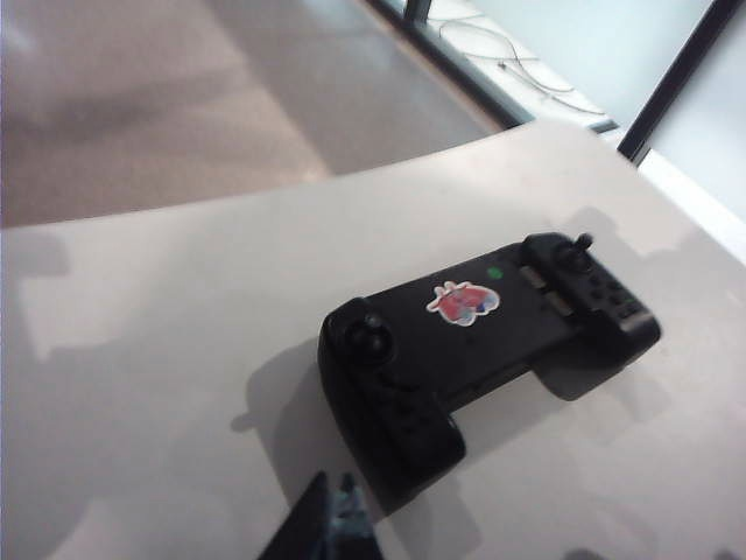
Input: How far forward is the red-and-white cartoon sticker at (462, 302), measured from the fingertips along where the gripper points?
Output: 222 millimeters
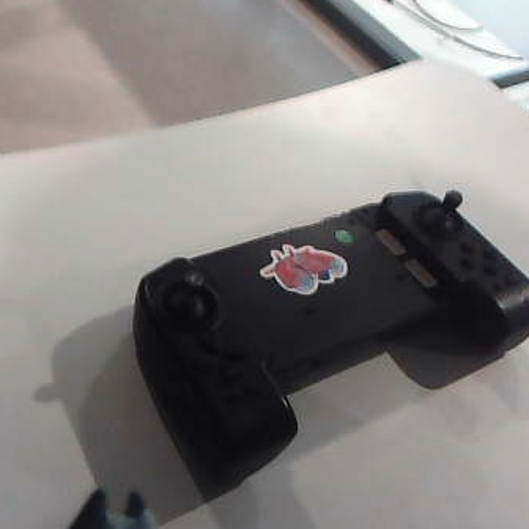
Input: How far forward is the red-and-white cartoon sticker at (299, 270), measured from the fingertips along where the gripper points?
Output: 262 millimeters
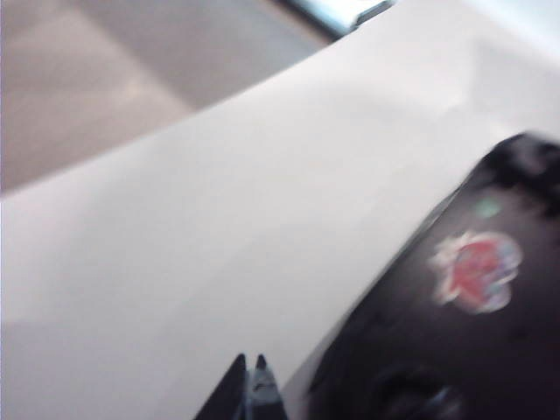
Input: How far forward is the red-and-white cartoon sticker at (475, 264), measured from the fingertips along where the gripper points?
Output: 77 millimeters
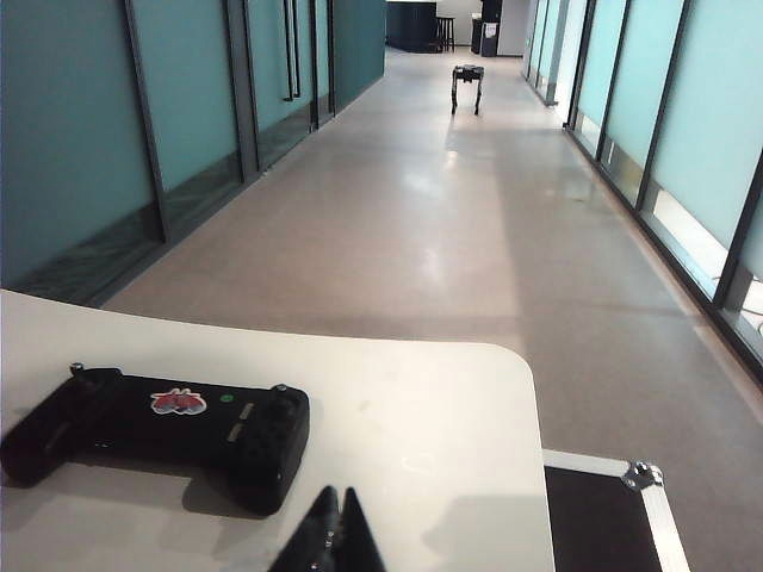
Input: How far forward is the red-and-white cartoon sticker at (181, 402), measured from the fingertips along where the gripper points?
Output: 274 millimeters
